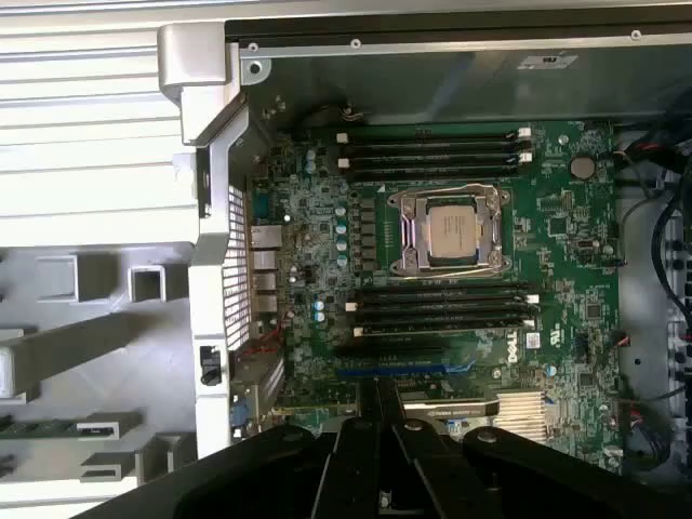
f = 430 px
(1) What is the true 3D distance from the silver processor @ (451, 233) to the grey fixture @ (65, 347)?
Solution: approximately 11.7 in
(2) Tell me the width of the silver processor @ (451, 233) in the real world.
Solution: approximately 1.5 in
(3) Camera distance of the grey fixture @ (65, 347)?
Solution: approximately 11.2 in
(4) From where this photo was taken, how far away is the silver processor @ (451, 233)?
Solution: approximately 13.8 in
